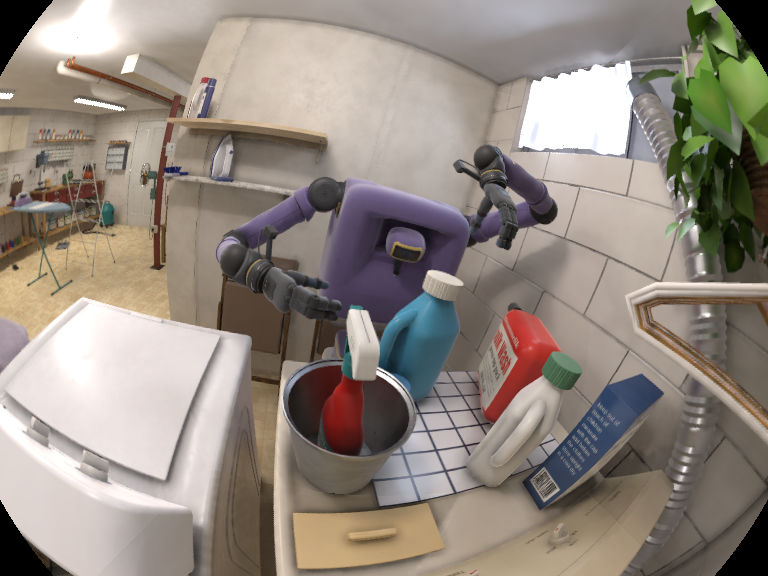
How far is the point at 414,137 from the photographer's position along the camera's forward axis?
1.247 m

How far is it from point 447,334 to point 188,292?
1571mm

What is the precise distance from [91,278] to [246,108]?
9.130ft

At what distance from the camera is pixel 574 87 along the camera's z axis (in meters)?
0.688

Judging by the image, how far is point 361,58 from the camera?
1.015 meters

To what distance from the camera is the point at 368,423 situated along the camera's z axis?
0.417 m

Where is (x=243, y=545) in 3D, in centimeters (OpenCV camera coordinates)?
(-35.8, 65.7, 37.2)

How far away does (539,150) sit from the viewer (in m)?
1.007

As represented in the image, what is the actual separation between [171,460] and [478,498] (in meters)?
0.534

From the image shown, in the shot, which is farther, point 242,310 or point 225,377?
point 242,310

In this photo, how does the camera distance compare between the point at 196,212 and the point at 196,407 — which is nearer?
the point at 196,407

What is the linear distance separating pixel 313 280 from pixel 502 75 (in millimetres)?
1525

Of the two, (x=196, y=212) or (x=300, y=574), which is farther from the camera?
(x=196, y=212)

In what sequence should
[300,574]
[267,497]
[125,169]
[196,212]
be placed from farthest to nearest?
1. [125,169]
2. [196,212]
3. [267,497]
4. [300,574]

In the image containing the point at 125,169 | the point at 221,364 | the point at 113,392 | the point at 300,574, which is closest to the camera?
the point at 300,574

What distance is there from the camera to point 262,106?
1.033 meters

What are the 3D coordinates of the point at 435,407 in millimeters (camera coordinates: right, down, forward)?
(120, 278, 565)

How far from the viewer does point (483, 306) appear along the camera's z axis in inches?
46.95

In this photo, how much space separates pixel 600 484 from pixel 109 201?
22.149ft

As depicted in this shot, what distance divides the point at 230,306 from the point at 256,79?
1230 millimetres

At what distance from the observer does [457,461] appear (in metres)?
0.425

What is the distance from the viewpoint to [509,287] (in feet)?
3.425

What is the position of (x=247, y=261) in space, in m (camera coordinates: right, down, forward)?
(-0.248, -0.048, 0.435)
